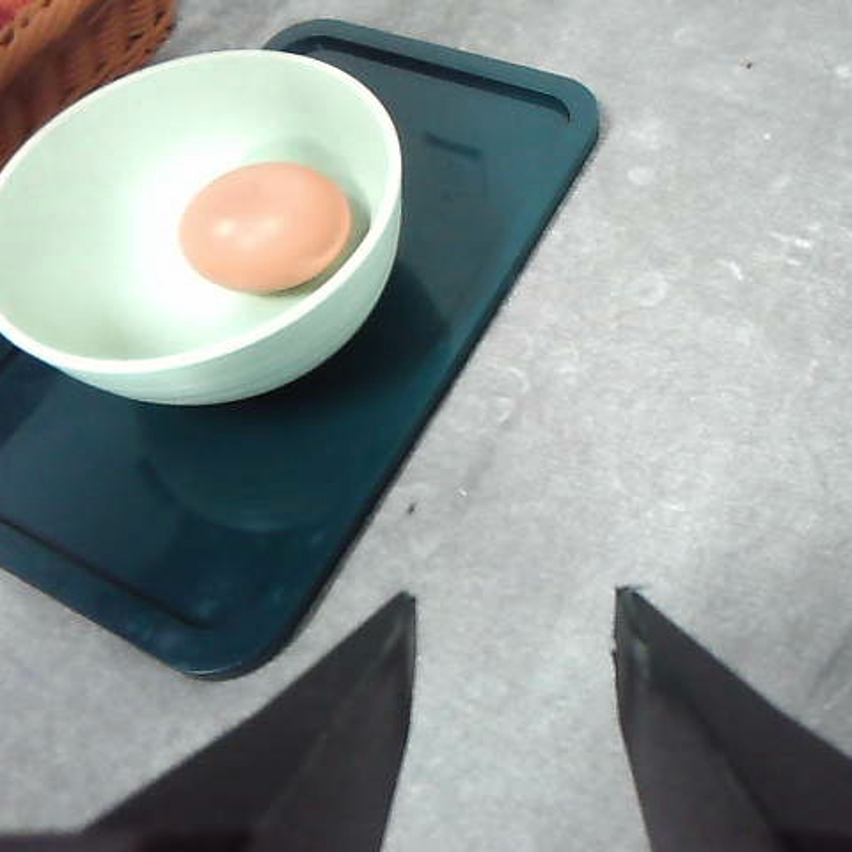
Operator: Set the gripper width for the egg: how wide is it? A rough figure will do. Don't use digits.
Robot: Six centimetres.
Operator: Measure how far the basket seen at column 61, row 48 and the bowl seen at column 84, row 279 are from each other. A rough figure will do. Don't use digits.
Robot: Thirteen centimetres.
